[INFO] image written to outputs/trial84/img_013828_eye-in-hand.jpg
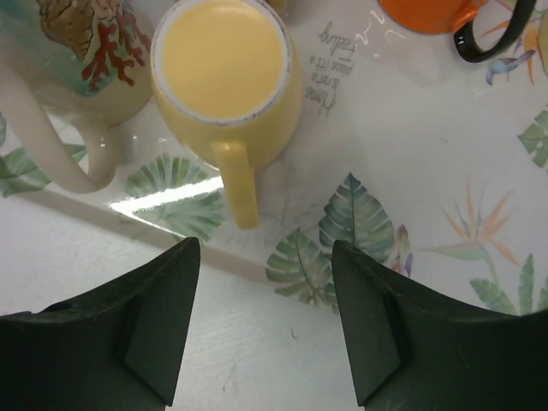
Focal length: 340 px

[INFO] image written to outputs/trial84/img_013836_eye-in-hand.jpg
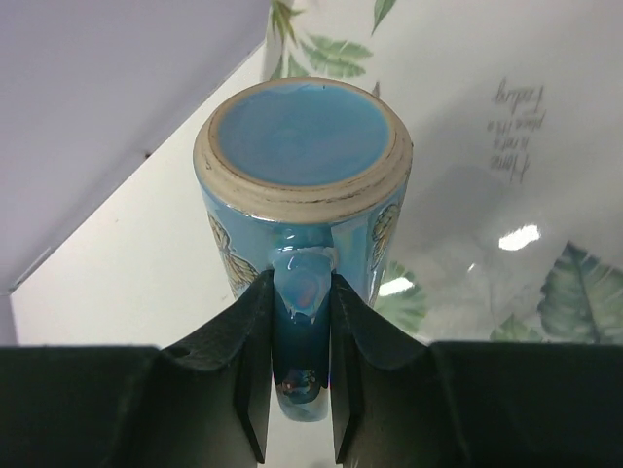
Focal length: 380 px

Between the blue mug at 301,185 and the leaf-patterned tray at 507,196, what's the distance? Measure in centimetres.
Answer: ~16.3 cm
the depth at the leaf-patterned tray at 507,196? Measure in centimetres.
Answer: ~23.4 cm
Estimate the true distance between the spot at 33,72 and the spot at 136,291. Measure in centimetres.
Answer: ~26.2 cm
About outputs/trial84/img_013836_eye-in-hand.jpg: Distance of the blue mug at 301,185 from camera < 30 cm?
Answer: yes
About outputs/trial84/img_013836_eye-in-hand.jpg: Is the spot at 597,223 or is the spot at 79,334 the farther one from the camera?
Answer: the spot at 79,334
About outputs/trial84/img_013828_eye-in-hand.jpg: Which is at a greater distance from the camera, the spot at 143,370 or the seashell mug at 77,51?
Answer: the seashell mug at 77,51
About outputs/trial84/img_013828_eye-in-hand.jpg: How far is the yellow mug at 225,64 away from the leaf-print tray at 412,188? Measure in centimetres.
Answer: ~17.2 cm
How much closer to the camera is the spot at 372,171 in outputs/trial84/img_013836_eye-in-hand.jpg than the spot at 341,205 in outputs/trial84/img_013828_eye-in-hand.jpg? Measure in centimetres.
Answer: 11.0 cm
